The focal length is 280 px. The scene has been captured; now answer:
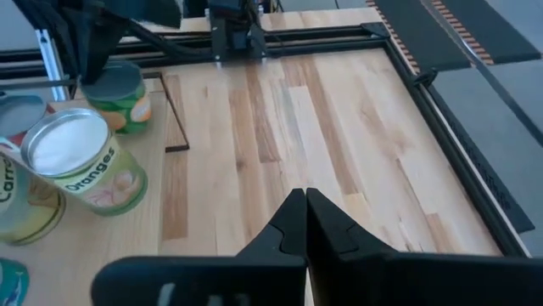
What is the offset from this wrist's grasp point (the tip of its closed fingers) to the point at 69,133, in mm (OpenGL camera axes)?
(-194, 38, -135)

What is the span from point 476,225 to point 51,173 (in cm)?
58.8

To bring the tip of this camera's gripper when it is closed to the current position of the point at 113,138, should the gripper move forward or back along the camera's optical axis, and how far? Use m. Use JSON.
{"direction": "forward", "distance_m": 0.141}

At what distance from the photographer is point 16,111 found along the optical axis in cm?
30.4

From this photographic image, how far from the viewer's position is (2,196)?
232 mm

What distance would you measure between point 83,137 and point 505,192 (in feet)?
3.361

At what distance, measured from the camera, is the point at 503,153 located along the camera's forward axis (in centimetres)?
166.9

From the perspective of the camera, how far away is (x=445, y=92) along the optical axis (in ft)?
6.332

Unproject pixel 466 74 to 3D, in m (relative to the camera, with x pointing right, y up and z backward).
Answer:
(1.438, 0.609, -2.041)

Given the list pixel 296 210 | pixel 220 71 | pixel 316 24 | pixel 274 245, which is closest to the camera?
pixel 274 245

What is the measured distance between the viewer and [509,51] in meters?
2.216

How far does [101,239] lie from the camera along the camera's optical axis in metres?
0.287

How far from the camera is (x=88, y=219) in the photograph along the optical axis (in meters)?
0.296

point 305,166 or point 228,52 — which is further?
point 228,52

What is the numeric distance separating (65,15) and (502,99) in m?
2.463

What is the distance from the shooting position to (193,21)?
734mm

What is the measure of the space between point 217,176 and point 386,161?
12.55 inches

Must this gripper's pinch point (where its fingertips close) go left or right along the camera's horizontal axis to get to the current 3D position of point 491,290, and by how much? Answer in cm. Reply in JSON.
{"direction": "right", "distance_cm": 1.8}

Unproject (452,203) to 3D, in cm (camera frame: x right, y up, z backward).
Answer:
(31.7, -8.4, -48.5)

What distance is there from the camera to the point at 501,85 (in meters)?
1.996

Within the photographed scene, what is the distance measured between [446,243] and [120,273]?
0.526 m

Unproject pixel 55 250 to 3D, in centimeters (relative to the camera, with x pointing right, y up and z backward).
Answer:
(-22.3, -9.6, -27.8)

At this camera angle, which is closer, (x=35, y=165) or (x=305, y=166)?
(x=35, y=165)

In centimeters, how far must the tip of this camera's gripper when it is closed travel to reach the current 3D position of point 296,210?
2.6

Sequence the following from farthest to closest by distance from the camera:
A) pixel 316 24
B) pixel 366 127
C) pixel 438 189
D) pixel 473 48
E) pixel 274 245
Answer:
pixel 473 48 > pixel 316 24 > pixel 366 127 > pixel 438 189 > pixel 274 245

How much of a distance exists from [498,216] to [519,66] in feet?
7.857
